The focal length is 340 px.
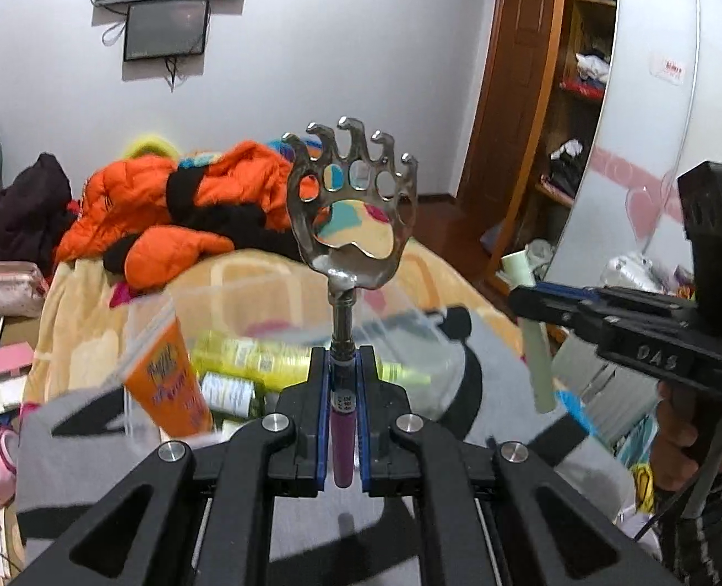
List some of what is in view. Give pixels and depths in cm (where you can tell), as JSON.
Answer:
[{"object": "back scratcher", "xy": [353, 203]}, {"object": "tube", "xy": [537, 357], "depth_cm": 18.7}, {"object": "wardrobe", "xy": [592, 109], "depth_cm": 113.6}]

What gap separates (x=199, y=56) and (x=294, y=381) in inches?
66.38

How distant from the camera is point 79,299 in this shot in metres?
0.504

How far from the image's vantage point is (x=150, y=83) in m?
1.155

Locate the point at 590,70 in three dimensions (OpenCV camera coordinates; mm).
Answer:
(1086, -996, 1036)

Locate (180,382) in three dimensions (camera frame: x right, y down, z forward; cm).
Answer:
(-11.3, 5.9, 18.7)

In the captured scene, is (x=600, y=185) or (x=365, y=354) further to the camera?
(x=600, y=185)

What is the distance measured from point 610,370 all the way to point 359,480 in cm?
84.7

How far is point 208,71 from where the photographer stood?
1.277 metres

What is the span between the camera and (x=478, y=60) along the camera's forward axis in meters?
1.965

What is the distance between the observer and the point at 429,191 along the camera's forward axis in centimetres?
258.6

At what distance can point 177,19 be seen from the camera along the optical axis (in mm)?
971

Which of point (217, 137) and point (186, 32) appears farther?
point (217, 137)

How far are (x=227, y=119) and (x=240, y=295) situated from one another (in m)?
1.593

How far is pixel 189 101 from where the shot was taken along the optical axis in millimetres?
1329

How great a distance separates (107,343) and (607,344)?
0.627 metres

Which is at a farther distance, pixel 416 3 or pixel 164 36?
pixel 416 3

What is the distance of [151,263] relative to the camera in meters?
0.492
